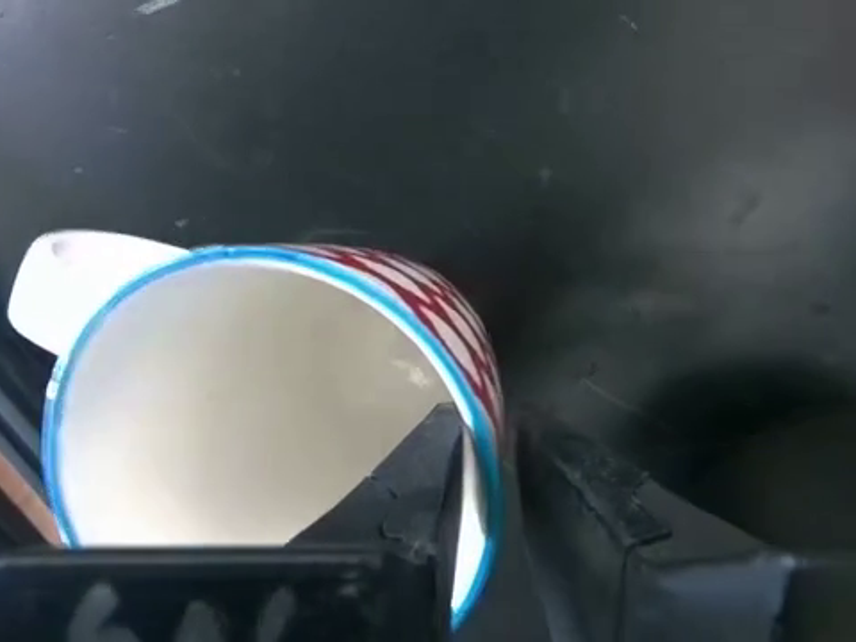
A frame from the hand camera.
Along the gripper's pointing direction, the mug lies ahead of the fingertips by 0.020m.
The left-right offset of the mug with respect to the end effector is 0.064m to the left.
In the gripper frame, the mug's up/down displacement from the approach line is 0.014m down.
